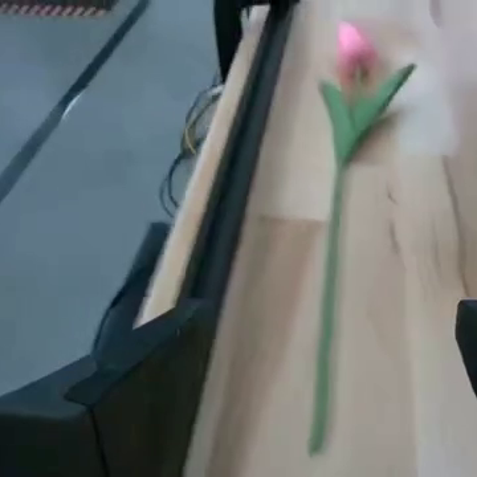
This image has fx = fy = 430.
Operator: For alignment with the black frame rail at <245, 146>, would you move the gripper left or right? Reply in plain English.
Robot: In the photo, the black frame rail at <245, 146> is found to the left of the gripper.
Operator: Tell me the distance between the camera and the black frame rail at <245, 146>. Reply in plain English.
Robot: The black frame rail at <245, 146> lies at roughly 0.29 m from the camera.
